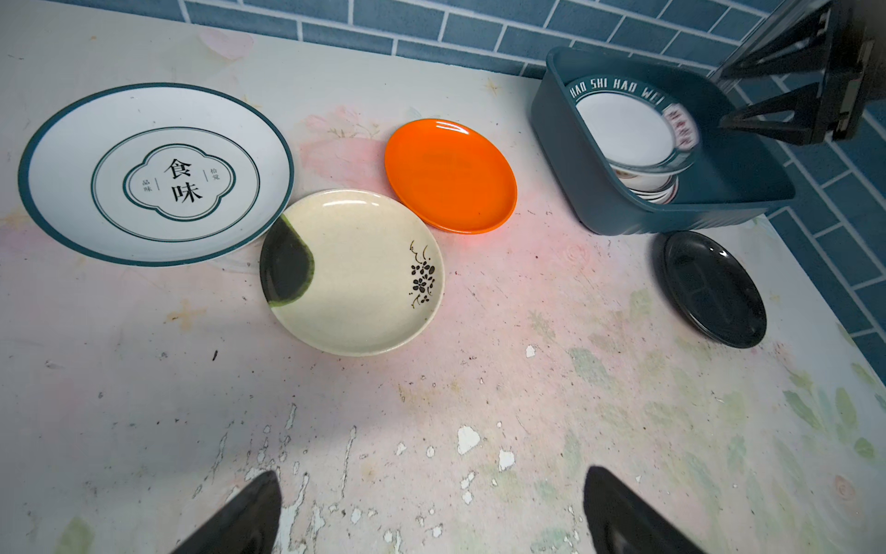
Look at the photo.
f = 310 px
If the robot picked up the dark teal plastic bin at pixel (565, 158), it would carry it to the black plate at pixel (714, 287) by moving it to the right in the frame.
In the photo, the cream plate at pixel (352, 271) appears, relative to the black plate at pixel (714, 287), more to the left.
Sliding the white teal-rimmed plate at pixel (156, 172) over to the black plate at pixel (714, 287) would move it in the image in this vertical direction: down.
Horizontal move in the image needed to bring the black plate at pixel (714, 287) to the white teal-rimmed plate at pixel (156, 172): left.
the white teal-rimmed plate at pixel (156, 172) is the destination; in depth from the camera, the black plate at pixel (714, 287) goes closer
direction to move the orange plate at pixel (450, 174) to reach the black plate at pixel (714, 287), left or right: right
